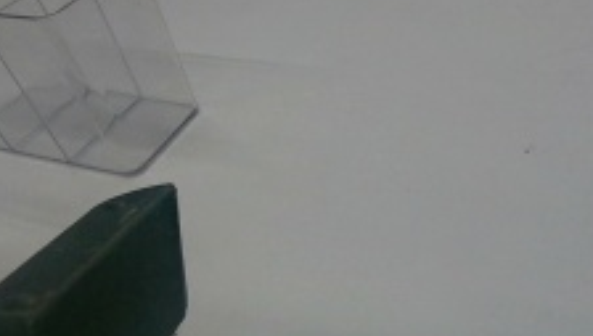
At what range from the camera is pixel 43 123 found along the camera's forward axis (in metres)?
0.291

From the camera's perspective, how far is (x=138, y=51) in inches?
10.92

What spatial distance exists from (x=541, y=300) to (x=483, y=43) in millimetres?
174

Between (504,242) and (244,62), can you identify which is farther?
(244,62)

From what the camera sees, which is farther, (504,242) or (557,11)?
(557,11)

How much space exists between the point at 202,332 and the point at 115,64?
0.411 feet

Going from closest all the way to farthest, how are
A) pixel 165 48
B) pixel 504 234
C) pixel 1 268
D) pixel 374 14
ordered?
pixel 504 234
pixel 1 268
pixel 165 48
pixel 374 14

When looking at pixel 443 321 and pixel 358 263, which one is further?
pixel 358 263

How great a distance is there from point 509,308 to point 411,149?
0.310ft

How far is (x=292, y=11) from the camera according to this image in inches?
15.45

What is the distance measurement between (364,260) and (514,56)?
157 mm

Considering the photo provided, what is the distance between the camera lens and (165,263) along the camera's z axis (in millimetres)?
85

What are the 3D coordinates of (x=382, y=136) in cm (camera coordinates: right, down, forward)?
(4.2, -1.5, 27.7)

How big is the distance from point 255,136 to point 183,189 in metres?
0.045

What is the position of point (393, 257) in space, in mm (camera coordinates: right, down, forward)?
(38, 35, 221)

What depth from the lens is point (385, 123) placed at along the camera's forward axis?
0.932 feet

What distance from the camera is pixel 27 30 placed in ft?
0.797

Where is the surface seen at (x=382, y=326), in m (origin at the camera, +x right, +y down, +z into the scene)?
(0.030, 0.056, 0.199)

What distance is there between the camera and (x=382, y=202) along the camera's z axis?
0.800ft

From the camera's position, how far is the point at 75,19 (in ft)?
0.802

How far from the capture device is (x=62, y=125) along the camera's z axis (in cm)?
28.6

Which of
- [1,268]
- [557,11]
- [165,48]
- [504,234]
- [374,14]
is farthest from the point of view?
[374,14]

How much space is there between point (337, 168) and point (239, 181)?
0.046 meters
